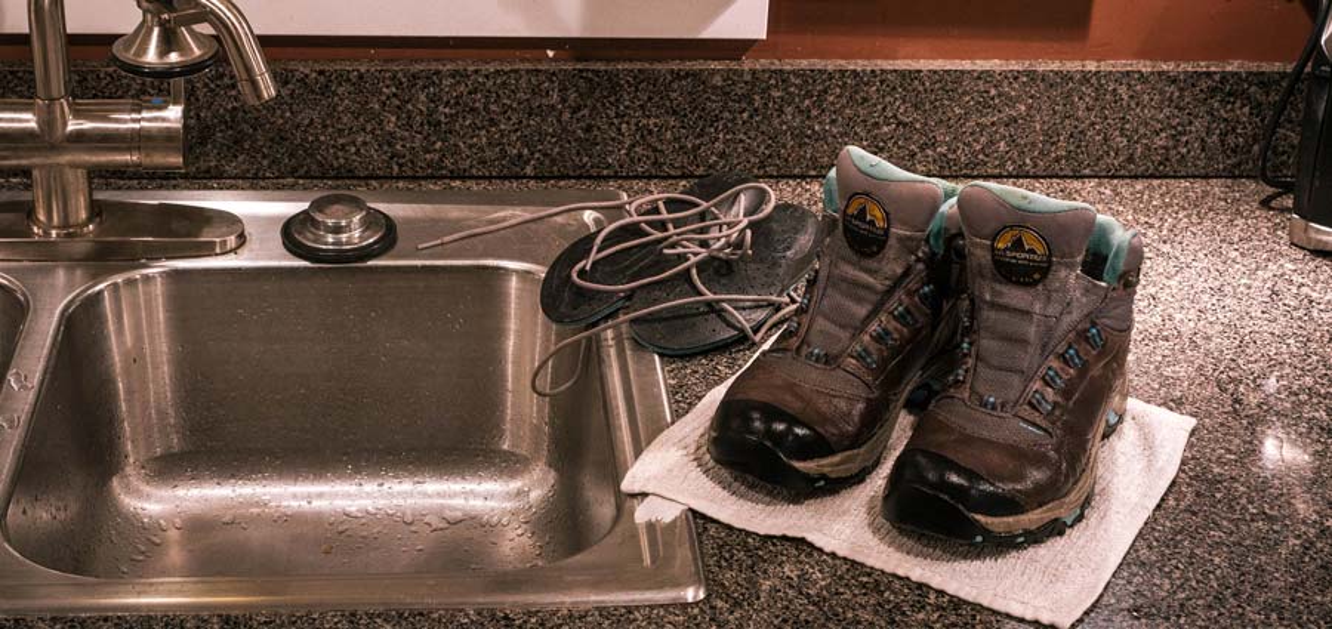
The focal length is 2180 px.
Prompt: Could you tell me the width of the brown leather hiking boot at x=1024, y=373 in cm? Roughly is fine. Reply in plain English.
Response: The brown leather hiking boot at x=1024, y=373 measures 11 cm across.

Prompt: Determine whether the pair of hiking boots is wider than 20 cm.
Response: Yes.

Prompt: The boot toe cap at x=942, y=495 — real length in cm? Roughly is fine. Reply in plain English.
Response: The maximum extent of the boot toe cap at x=942, y=495 is roughly 9 cm.

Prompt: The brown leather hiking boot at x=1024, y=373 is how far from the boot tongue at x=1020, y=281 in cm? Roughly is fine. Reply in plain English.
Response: Measured point to point, the boot tongue at x=1020, y=281 and the brown leather hiking boot at x=1024, y=373 are 6 cm apart.

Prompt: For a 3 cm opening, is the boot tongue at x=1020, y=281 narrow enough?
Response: No.

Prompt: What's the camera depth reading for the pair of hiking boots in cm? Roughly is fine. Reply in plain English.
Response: From the lens, the pair of hiking boots is about 154 cm away.

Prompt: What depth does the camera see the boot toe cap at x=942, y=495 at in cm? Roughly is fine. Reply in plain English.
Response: Judging by eye, the boot toe cap at x=942, y=495 is 137 cm from the camera.

